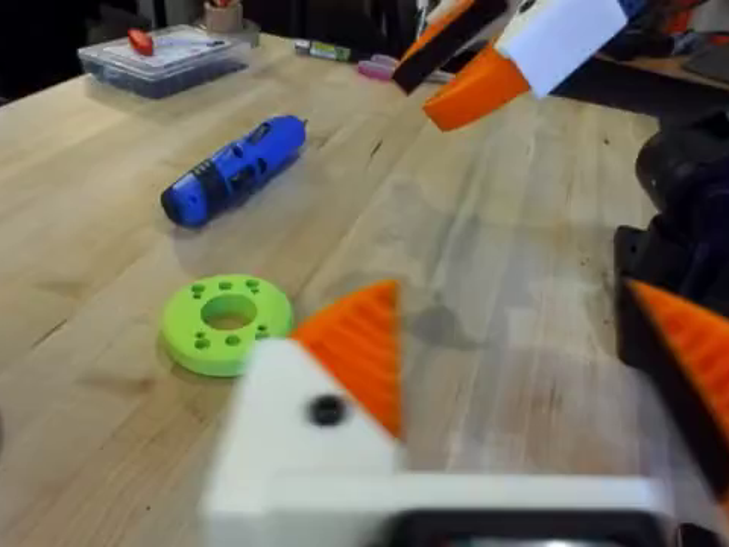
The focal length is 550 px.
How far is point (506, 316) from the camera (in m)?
0.444
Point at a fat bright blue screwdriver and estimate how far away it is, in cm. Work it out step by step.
Position in the image: (242, 166)
Opposite edges: (221, 148), (251, 192)
Apparent span = sqrt((251 - 221)^2 + (192 - 148)^2) = 53 px
Real span: about 4.9 cm
Depth = focal length * real span / apparent span = 550 * 4.9 / 53 = 50.8 cm
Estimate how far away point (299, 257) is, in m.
0.477
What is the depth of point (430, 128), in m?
0.734
